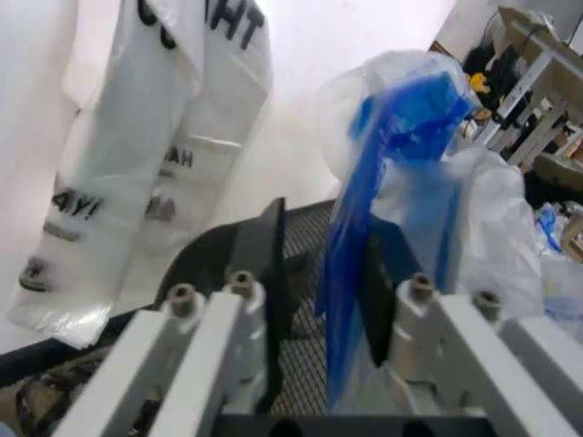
Which is nearer to us in this shot, the spot at [219, 85] or the spot at [46, 371]?
=> The spot at [219, 85]
Report the depth difference of the spot at [226, 218] with respect to the spot at [221, 134].
=> 11.9 cm
How far away from the viewer does the spot at [210, 83] sit?
=> 31.2 cm
Any idea how far the spot at [219, 85] is from the spot at [226, 218]?
=> 19.3 cm
How far away does the spot at [454, 364] sit from the point where this was shot?
=> 7.2 cm
Give the 3D distance separating the spot at [454, 364] and the spot at [210, 83].
=> 30.2 cm
how far between the spot at [46, 371] and the spot at [221, 134]
=> 36.4 cm
How far away from the viewer does the spot at [45, 368] sit?
=> 41.5 cm
